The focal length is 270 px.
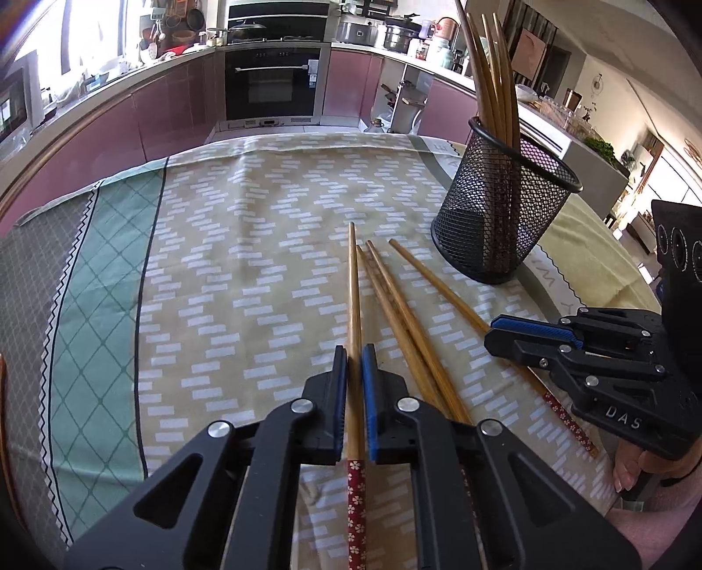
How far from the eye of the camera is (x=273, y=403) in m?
0.115

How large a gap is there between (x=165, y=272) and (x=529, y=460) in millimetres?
202

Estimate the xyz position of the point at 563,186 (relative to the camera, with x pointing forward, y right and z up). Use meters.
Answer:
(0.110, 0.118, 0.055)

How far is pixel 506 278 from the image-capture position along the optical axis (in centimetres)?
18.5

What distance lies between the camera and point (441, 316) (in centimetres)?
16.0

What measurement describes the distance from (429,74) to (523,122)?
0.770 metres

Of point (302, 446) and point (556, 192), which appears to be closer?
point (302, 446)

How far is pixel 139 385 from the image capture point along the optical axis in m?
0.102

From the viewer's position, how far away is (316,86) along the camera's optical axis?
176.4 centimetres

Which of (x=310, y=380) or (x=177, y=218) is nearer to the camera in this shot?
(x=310, y=380)

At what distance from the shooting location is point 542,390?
0.439 ft

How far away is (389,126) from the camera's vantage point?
1.558 metres

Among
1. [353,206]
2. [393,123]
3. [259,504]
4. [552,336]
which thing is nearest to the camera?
[259,504]

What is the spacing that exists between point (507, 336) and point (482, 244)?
66 mm

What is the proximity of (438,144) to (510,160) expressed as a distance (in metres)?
0.219

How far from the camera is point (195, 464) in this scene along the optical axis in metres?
0.052

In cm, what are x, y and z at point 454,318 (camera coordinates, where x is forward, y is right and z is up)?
(16.1, 6.4, -2.2)

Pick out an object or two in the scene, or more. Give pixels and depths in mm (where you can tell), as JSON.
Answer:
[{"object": "patterned tablecloth", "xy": [246, 272], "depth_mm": 156}, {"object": "oven", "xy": [272, 88], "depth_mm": 1695}, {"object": "black mesh holder", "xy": [505, 219]}]
